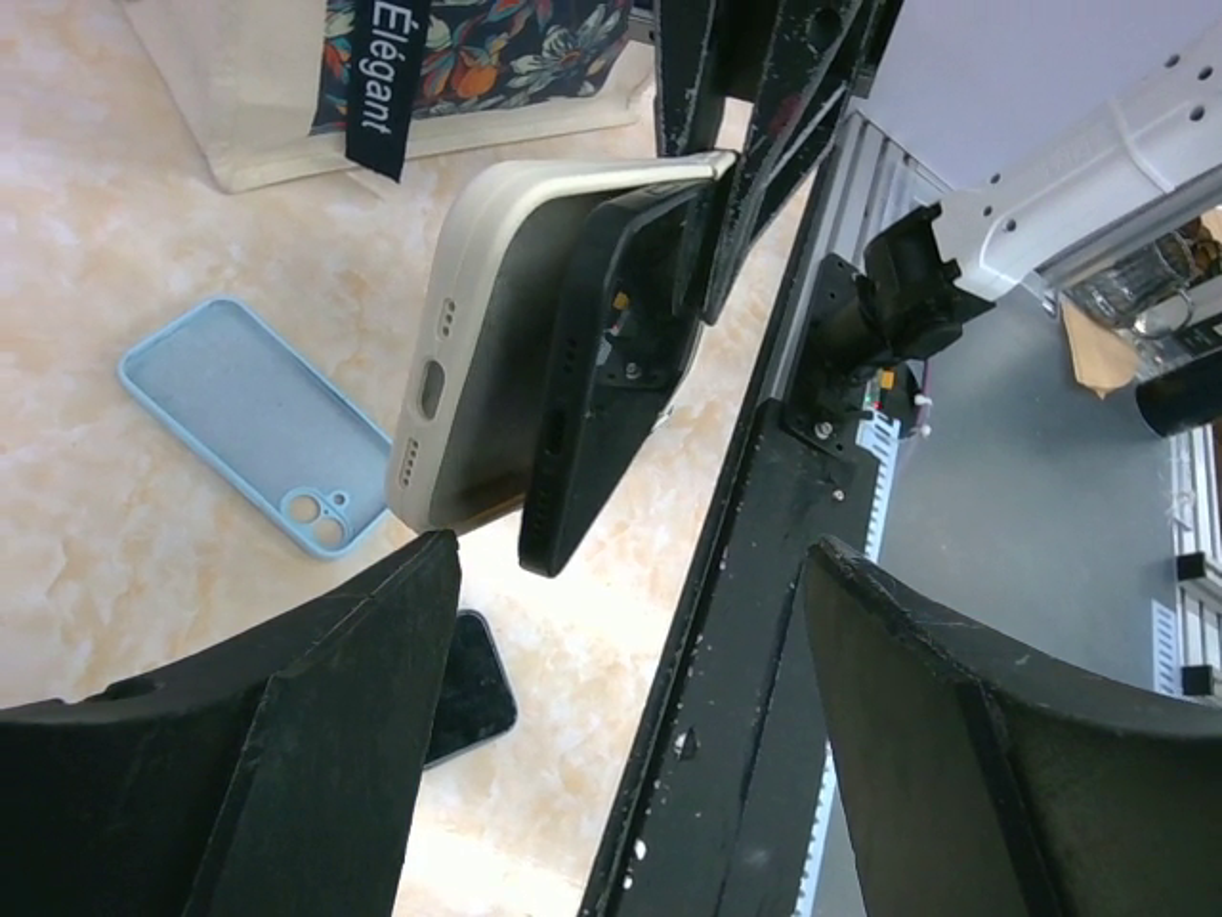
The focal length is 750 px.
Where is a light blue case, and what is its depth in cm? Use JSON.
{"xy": [218, 377], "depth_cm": 40.1}
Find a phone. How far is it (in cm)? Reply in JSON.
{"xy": [478, 707], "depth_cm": 40.1}
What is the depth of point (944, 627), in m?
0.095
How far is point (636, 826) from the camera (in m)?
0.429
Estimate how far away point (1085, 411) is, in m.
0.787
